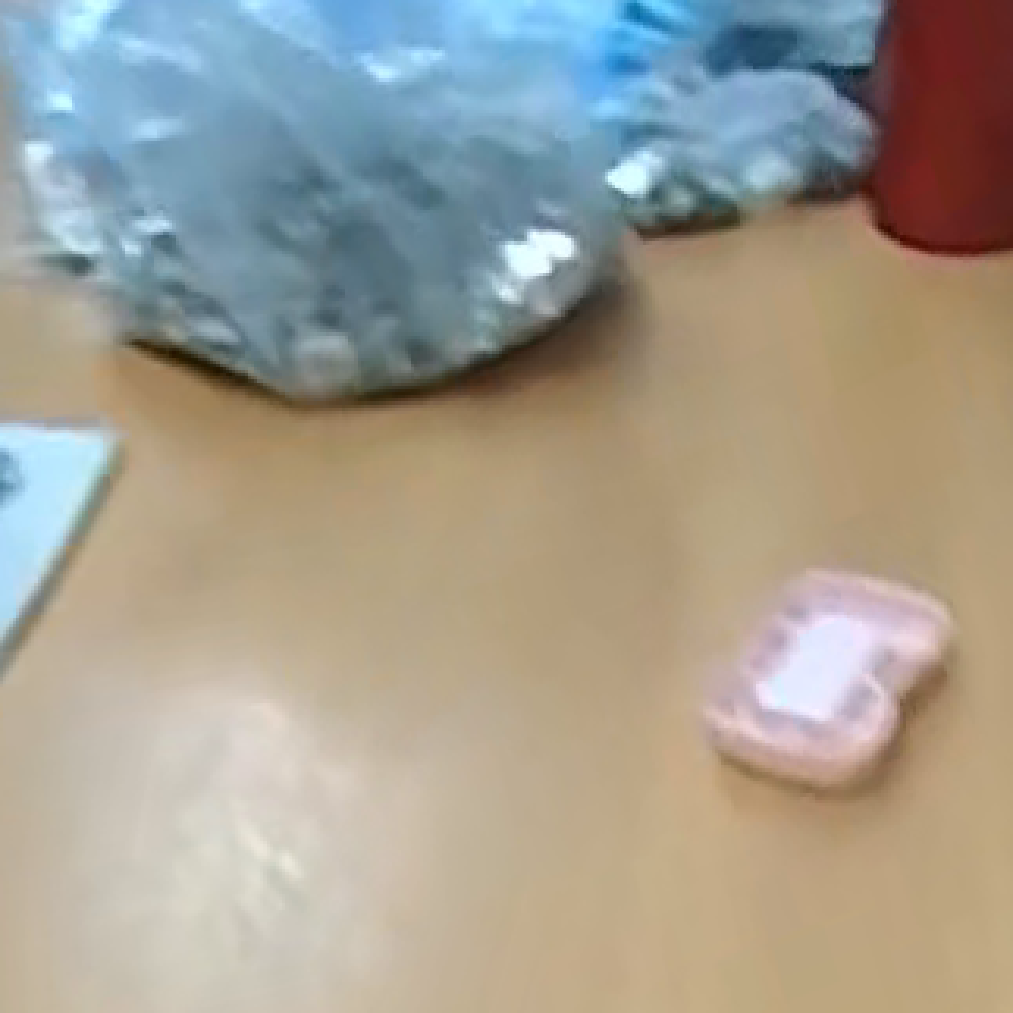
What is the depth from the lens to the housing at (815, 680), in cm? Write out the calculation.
Edge pixels: (890, 578), (767, 778)
Physical size parallel to the image plane ~ 7.4 cm
Apparent size = sqrt((890 - 767)**2 + (778 - 578)**2) = 235 px
Focal length ~ 2220 px
Depth = focal length * physical size / apparent size = 2220 * 7.4 / 235 = 69.9 cm
